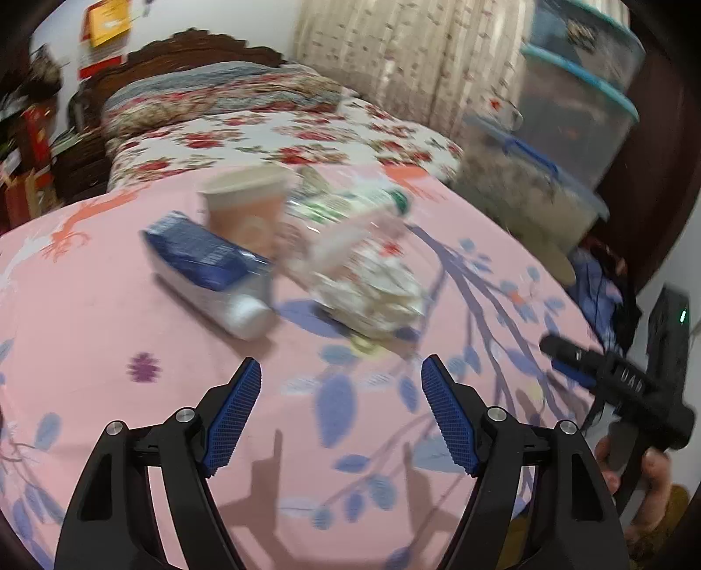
Input: If you stretched a string from the blue-and-white carton near (205, 262) straight to the floral quilt near (280, 131), how long would it be? (in centimeters)
Output: Around 95.5 centimetres.
Input: Please verify whether the lens is less than 200 centimetres from the floral quilt near (280, 131). Return a boolean.
Output: True
Input: How much greater is the camera distance to the green label near (350, 205) than to the surface at (408, 301)? (in centimeters)
Output: Around 4.4 centimetres.
Input: how far away is the paper cup near (246, 210) from the crumpled white wrapper near (373, 293)
(in centimeters)
Output: Around 12.0 centimetres.
Input: depth from camera for the surface at (377, 290)
(in centimeters)
Output: Around 19.1 centimetres.
Input: Depth order question: does the surface at (436, 186) come after the pink leaf-print sheet near (131, 316) going away from the camera? Return a boolean.
Output: True
